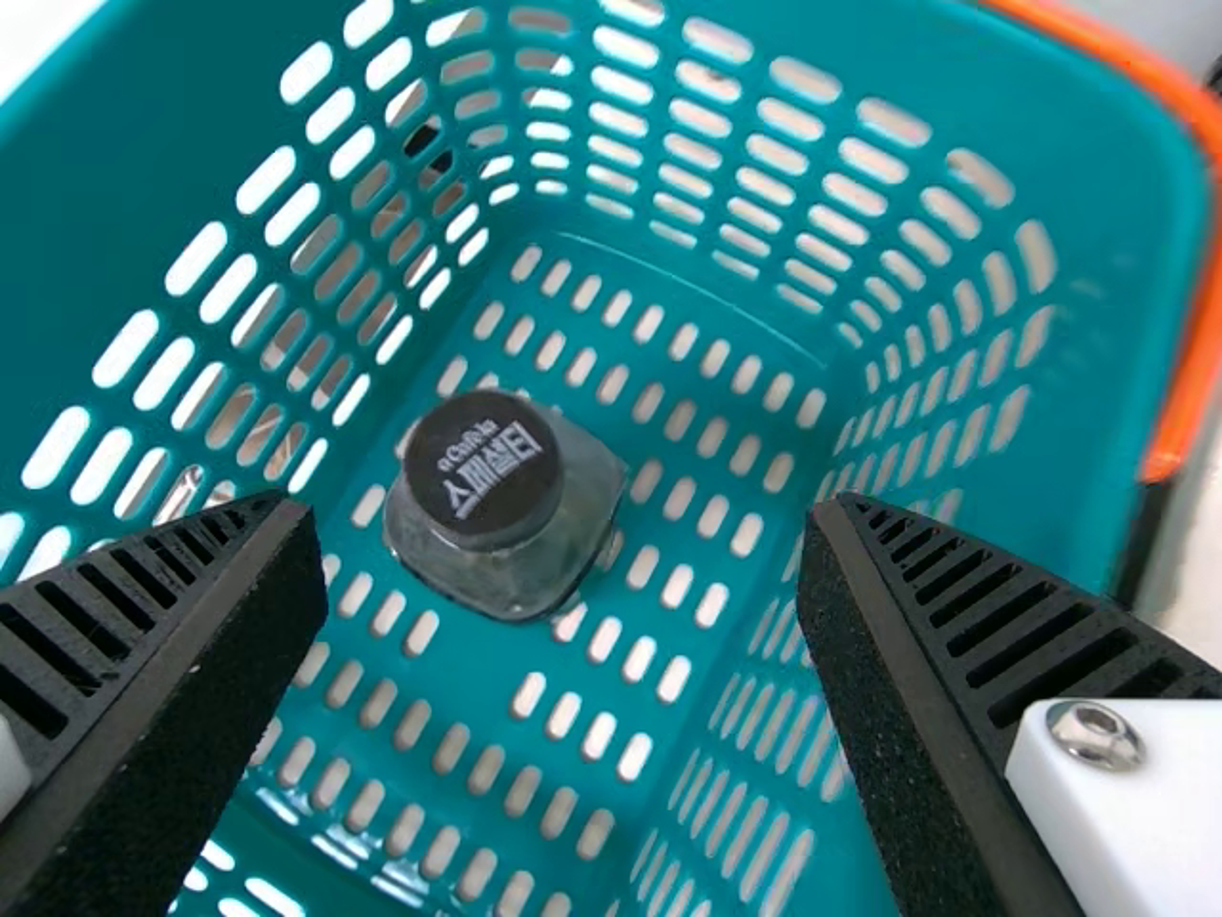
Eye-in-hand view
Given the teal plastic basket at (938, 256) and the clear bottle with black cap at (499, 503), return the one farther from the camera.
The teal plastic basket is further.
